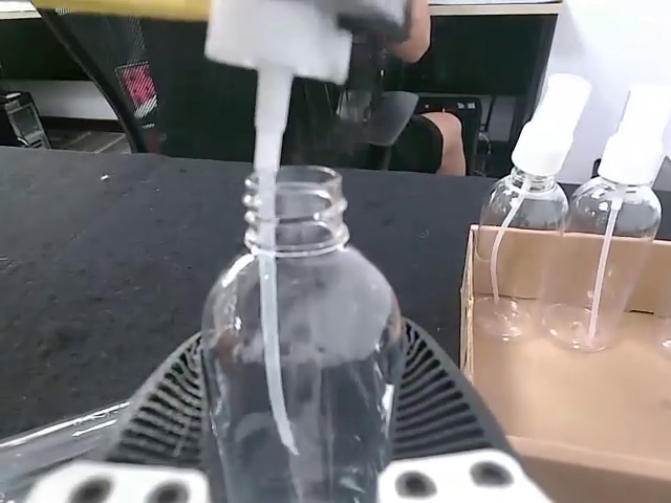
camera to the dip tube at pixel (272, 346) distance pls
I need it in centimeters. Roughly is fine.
Roughly 10 cm.
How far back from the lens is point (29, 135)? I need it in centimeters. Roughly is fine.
Maybe 203 cm.
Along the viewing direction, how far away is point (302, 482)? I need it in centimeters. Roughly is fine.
Roughly 11 cm from the viewpoint.
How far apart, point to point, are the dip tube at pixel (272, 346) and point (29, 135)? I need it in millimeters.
It comes to 2363 mm.
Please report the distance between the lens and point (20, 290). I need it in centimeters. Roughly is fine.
Point (20, 290) sits about 39 cm away.
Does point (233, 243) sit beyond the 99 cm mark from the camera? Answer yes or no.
No
